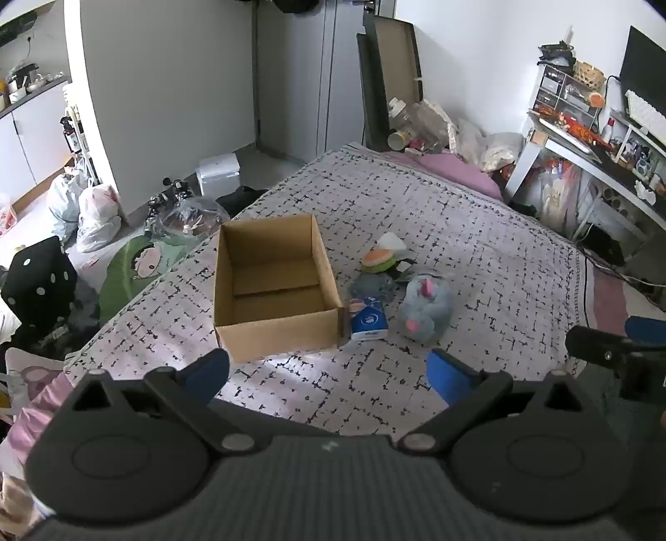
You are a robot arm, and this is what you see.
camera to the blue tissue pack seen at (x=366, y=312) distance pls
Around 44.7 cm.

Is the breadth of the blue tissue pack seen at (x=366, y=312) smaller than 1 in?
no

